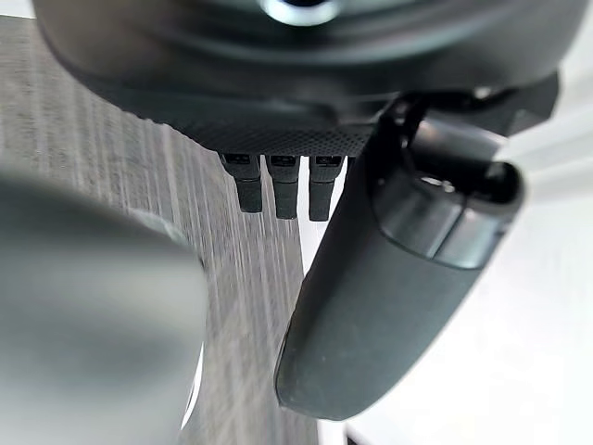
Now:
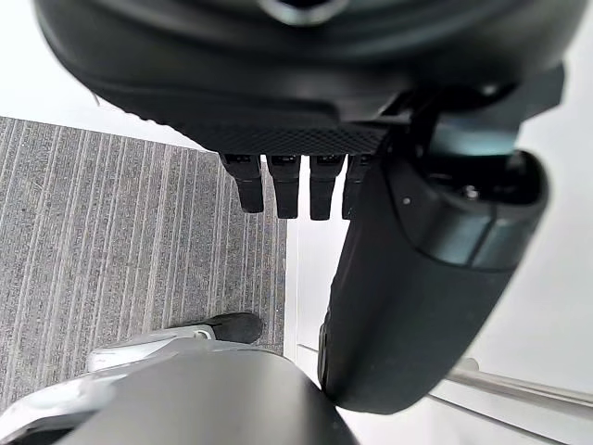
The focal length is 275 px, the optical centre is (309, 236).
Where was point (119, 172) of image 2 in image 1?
hidden
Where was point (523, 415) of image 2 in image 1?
[555, 134]
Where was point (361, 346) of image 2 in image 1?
on the gripper
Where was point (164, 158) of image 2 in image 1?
hidden
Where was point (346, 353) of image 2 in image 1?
on the gripper
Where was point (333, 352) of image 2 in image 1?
on the gripper
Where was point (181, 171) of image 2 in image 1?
hidden
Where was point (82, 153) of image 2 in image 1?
hidden
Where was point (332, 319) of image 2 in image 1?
on the gripper
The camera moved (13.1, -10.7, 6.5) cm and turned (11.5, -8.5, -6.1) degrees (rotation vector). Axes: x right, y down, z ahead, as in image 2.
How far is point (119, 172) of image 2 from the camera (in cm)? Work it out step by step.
Same point in image 1: hidden, so can't triangulate
Depth by eye: about 57.5 cm
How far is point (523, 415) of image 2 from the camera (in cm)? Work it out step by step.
Same point in image 1: (555, 134)
Lens distortion: small
Without the rotation = (555, 134) rotated by (-11.5, 8.5, 6.1) degrees = (633, 213)
Parallax in y = 213 - 415 = -202 px
Pixels from centre = 213 - 236 = -23 px
Depth = (focal length * move down - pixels from centre * move ahead) / parallax = (275 * (-10.7) - (-23) * 6.5) / (-202) = (-2942.5 - (-149.5)) / (-202) = -2793 / (-202) = 13.8 cm
